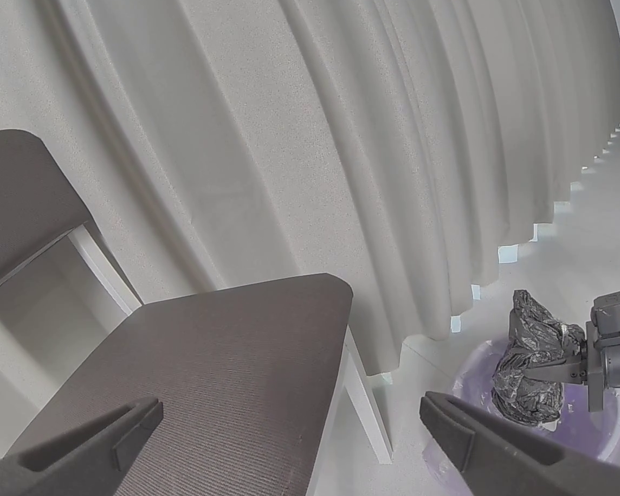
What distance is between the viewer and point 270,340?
0.245 m

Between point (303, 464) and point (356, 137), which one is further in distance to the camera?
point (356, 137)

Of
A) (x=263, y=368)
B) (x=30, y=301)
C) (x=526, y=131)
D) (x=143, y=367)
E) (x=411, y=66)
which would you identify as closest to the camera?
(x=263, y=368)

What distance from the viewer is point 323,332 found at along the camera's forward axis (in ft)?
0.776

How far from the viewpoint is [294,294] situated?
0.295m

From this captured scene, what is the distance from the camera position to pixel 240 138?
43.9 cm

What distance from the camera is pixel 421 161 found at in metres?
0.486

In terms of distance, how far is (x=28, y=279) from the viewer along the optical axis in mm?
321

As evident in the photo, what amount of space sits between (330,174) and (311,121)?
8.8cm

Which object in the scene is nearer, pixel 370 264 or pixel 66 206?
pixel 66 206

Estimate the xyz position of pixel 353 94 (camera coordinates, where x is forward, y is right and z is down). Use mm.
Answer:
(468, 80, -272)

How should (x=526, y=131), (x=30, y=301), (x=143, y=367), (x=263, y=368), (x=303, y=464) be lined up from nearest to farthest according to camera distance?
(x=303, y=464) → (x=263, y=368) → (x=143, y=367) → (x=30, y=301) → (x=526, y=131)

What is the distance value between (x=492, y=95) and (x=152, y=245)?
87.5 cm

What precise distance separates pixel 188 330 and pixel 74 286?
0.894ft

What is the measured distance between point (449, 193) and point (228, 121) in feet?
1.480

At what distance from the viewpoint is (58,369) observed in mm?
338

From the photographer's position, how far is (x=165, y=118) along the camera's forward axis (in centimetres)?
32.7

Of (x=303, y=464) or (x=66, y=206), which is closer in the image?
(x=303, y=464)

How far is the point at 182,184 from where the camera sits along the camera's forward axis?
34.9 cm

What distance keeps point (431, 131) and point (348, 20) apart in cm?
25.0

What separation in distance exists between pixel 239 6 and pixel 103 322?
57.2 cm

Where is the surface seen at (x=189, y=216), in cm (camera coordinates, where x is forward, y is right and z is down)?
(36.0, -16.2, -4.4)

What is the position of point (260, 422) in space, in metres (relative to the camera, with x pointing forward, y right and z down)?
(0.171, -0.032, 0.119)
